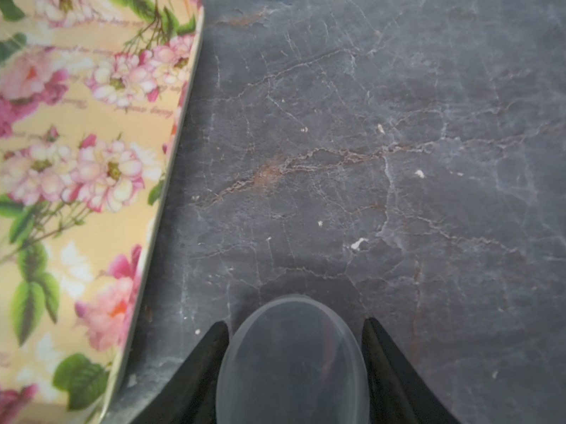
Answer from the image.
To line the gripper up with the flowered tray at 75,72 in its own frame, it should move 13 centimetres to the left and 9 centimetres up.
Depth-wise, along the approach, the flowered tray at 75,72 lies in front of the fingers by 9 centimetres.
